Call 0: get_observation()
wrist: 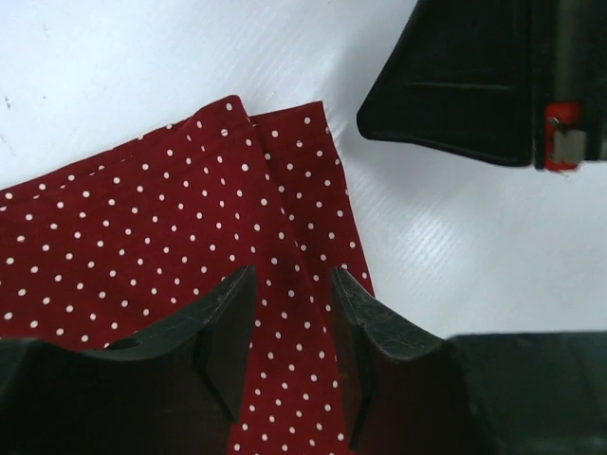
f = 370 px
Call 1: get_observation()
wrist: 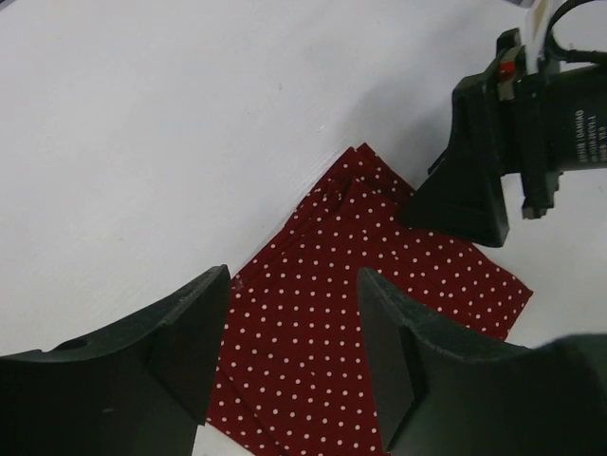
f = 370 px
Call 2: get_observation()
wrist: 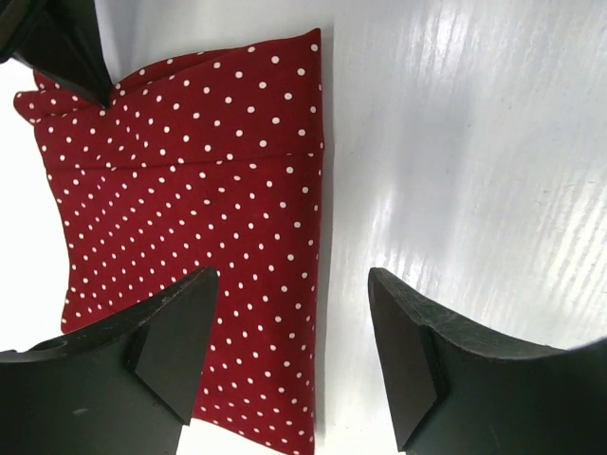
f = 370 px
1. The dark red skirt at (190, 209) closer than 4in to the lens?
no
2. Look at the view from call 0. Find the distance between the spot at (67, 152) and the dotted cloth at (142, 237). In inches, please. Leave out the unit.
2.4
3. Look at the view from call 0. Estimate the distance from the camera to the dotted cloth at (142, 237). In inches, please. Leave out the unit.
7.6
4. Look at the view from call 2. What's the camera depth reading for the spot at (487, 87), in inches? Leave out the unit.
5.9
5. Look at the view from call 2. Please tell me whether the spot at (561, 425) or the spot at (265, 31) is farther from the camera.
spot at (265, 31)
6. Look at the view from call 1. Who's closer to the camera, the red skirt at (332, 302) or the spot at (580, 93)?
spot at (580, 93)
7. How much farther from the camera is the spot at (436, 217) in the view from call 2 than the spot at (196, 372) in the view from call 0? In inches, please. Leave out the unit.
4.0
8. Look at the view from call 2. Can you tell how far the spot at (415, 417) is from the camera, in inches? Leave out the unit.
3.4
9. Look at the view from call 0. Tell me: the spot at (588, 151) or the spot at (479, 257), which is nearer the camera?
spot at (588, 151)
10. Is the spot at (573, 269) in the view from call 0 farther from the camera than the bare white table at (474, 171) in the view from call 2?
yes
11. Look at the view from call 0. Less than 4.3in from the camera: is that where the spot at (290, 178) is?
no
